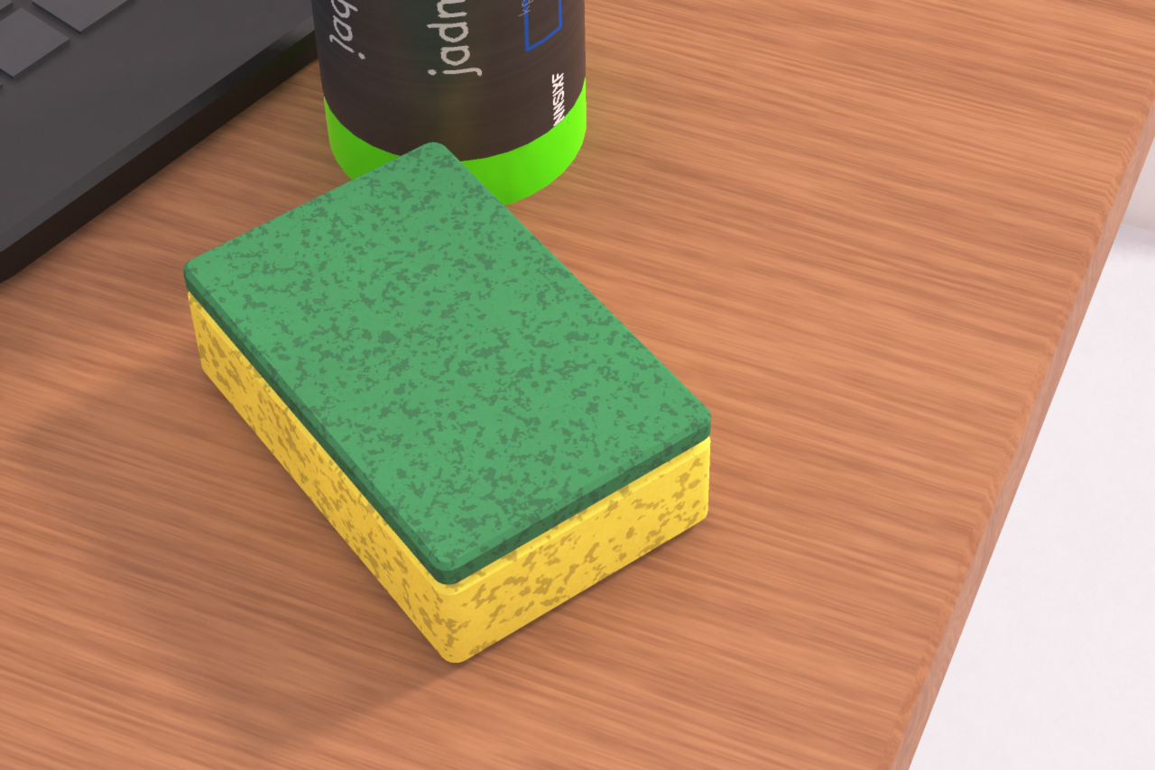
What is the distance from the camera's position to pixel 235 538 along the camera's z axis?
46.0 cm

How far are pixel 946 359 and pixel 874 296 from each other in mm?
21

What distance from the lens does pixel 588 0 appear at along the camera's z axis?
0.56 m

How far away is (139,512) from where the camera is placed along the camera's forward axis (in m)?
0.46

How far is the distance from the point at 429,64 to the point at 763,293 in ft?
0.27

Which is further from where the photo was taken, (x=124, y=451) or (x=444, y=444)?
(x=124, y=451)

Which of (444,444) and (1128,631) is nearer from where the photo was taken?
(444,444)

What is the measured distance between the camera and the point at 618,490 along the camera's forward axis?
436 mm

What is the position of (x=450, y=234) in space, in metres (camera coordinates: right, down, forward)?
(-0.024, -0.029, 0.469)

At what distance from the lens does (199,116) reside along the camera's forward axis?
1.717 feet

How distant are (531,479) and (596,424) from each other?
0.66 inches

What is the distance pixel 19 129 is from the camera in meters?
0.52

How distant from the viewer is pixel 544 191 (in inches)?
20.43

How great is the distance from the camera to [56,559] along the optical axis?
457 millimetres

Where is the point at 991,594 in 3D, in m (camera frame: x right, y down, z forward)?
(0.215, 0.109, 1.283)

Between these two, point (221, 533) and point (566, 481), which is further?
point (221, 533)

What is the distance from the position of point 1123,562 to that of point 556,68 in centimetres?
86.3
